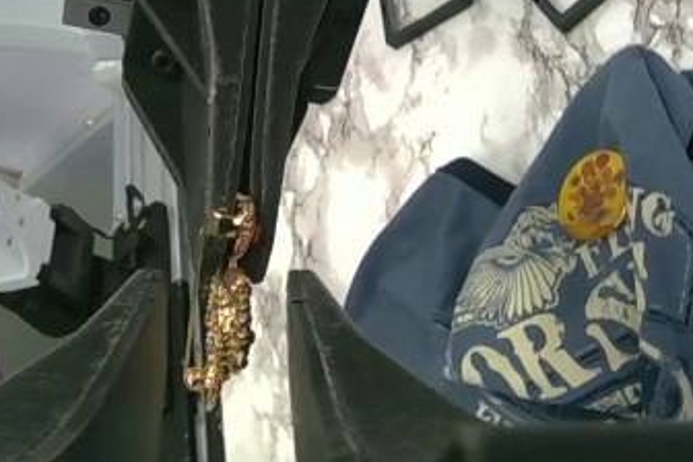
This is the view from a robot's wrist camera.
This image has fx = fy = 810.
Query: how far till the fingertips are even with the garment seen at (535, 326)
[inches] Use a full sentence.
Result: The forward offset of the garment seen at (535, 326) from the gripper's fingertips along the approach axis is 4.2 in.
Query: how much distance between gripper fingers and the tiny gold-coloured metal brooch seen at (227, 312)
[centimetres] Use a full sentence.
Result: The tiny gold-coloured metal brooch seen at (227, 312) is located 0.7 cm from the end effector's fingertips.
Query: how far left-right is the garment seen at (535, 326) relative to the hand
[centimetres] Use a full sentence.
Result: The left/right displacement of the garment seen at (535, 326) relative to the tool tip is 13.5 cm to the right.
